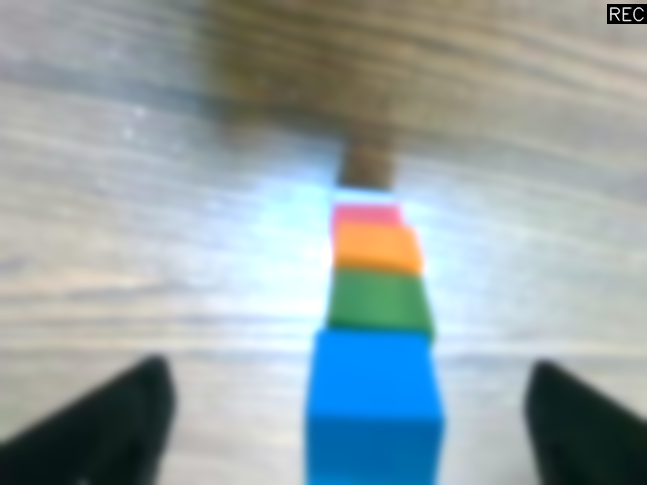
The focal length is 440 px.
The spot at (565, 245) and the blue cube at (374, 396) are 0.157 meters apart.
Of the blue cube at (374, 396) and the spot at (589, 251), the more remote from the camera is the spot at (589, 251).
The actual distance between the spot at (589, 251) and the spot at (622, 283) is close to 0.026 meters.
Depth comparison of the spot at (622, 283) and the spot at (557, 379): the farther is the spot at (622, 283).
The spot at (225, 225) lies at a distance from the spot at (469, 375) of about 0.148 meters.
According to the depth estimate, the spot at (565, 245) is 0.199 meters from the camera.
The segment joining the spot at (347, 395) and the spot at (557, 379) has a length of 0.046 meters.
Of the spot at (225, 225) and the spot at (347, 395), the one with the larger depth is the spot at (225, 225).
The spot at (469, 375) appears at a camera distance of 0.231 meters.
